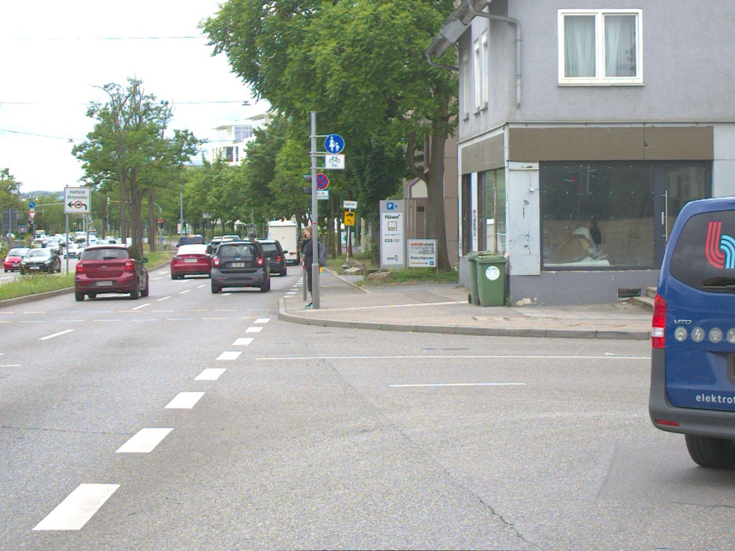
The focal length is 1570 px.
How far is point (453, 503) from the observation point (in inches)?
366

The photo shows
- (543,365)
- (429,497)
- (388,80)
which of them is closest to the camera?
(429,497)

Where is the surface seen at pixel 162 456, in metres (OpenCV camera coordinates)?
(-1.44, 1.26, 11.07)

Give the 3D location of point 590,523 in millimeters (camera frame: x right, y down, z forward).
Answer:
(1226, 1353, 8631)

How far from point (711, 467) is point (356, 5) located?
37761 mm

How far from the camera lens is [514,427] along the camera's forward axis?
13.3m

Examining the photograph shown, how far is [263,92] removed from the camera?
50.4 metres

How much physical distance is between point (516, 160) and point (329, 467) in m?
22.5

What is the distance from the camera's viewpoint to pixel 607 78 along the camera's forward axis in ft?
102

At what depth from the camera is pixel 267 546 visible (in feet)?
26.1

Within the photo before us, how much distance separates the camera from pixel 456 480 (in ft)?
33.3

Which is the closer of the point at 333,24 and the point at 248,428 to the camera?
the point at 248,428

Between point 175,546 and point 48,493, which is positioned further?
point 48,493

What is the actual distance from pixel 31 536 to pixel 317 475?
101 inches

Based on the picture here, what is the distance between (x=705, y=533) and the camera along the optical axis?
330 inches

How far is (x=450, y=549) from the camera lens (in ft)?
25.6

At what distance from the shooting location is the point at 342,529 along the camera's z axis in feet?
27.7

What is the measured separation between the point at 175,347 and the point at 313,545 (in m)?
15.0

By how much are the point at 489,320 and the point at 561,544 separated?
18.7 meters

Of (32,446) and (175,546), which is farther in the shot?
(32,446)

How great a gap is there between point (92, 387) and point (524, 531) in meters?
8.88

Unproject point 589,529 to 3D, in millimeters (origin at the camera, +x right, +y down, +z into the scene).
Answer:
(1182, 1344, 8369)

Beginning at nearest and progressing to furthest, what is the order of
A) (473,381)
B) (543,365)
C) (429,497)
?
(429,497) → (473,381) → (543,365)
